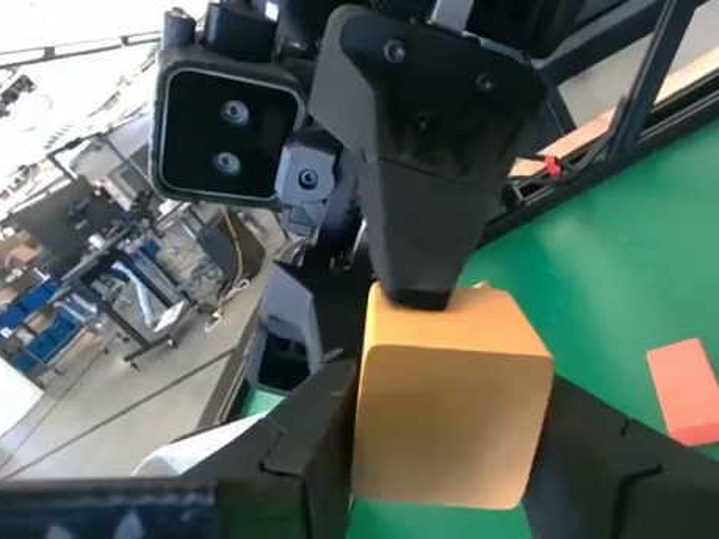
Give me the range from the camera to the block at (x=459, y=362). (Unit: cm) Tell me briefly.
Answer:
The block at (x=459, y=362) appears at a camera distance of 8.0 cm.
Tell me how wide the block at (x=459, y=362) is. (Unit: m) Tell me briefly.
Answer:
Edge to edge, the block at (x=459, y=362) spans 0.030 m.
